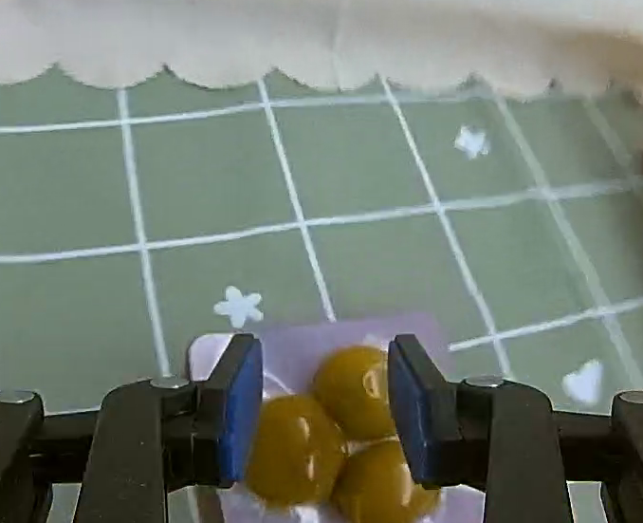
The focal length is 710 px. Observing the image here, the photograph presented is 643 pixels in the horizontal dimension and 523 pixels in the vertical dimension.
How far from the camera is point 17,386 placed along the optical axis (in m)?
0.179

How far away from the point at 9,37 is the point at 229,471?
0.655 ft

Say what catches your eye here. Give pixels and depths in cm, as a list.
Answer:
- yellow-ball pack (339, 437): 18.3 cm

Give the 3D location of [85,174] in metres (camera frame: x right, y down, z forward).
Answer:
(-0.076, -0.027, 0.218)

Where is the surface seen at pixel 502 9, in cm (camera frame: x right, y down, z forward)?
(7.3, -10.0, 26.5)

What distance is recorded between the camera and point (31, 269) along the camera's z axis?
0.197m

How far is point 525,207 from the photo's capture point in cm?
25.1

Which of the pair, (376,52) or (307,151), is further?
(376,52)

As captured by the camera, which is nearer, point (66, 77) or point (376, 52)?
point (66, 77)

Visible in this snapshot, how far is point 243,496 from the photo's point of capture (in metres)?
0.179

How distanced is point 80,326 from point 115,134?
0.071m

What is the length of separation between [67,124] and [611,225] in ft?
0.661

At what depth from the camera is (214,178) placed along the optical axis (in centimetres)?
22.8

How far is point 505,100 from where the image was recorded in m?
0.278

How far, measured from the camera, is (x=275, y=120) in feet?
0.806

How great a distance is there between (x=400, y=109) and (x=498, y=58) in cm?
5.3

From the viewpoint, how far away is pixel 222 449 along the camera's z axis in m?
0.100

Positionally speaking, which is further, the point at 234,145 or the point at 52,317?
the point at 234,145
